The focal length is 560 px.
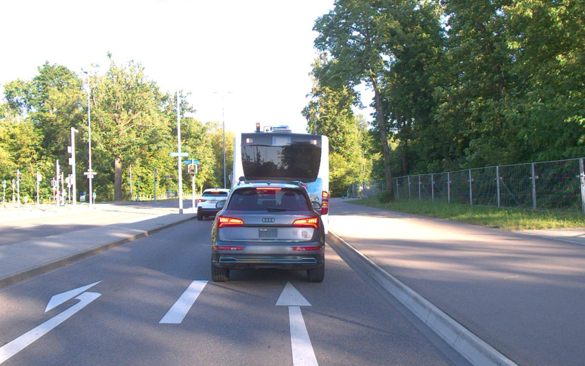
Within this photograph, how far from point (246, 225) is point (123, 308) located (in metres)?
2.30

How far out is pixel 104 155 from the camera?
79204 mm

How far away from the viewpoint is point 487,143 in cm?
2985

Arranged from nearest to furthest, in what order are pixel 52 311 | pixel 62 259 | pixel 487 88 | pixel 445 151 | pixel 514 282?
pixel 52 311
pixel 514 282
pixel 62 259
pixel 487 88
pixel 445 151

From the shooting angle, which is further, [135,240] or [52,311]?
[135,240]

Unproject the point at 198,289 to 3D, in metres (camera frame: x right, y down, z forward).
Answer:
(-1.44, 1.55, 8.54)

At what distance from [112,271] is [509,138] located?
21259 mm

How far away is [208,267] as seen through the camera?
35.3ft

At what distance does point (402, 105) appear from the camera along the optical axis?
43987 mm

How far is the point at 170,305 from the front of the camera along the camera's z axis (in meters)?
7.38

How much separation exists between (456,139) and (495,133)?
7.06 meters

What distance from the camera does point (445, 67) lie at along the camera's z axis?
123 feet

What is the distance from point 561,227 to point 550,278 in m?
9.11

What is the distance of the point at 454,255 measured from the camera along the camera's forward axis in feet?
35.9

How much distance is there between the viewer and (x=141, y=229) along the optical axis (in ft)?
62.1

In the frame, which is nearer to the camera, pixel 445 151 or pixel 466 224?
pixel 466 224

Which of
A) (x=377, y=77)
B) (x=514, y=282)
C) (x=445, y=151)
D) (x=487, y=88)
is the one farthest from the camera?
(x=377, y=77)

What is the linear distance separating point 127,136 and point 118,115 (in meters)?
3.11

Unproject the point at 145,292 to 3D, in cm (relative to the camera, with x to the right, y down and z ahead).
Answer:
(-219, 155, 830)

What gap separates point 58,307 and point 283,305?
9.57ft

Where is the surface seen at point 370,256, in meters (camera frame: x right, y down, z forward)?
(1.58, 1.41, 11.35)

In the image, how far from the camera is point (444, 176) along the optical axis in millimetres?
36637

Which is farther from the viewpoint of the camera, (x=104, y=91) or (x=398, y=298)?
(x=104, y=91)
